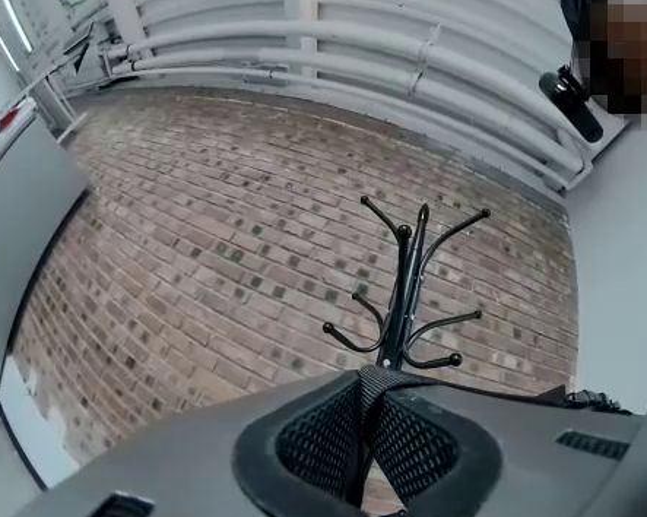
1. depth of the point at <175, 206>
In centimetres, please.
88.3 centimetres.
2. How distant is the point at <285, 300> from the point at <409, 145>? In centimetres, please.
99.1 centimetres.
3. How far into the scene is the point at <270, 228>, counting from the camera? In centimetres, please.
82.3 centimetres.
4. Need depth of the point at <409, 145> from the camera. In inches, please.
40.9 inches.
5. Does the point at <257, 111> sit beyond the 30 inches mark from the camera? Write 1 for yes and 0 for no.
1
